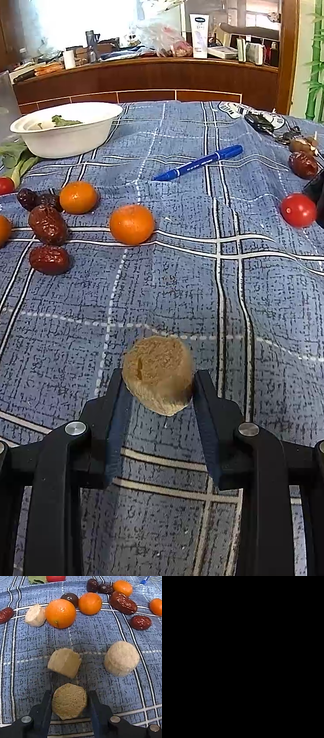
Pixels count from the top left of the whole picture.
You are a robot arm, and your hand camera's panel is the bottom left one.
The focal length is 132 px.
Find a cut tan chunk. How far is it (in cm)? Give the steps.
Position in the image: (64, 662)
Opposite edges: (51, 655), (79, 667)
Span in the image = sqrt((79 - 51)^2 + (667 - 655)^2) = 30 px
Real span ≈ 2.8 cm
Depth = focal length * real span / span in the image = 132 * 2.8 / 30 = 12.3 cm
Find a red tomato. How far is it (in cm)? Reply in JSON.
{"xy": [56, 576], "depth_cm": 18.7}
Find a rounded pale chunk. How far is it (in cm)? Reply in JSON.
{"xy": [121, 657], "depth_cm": 11.6}
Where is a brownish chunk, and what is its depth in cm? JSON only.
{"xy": [69, 700], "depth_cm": 10.4}
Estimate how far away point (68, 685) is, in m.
0.111
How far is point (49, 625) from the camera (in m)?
0.164
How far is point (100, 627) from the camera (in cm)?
16.4
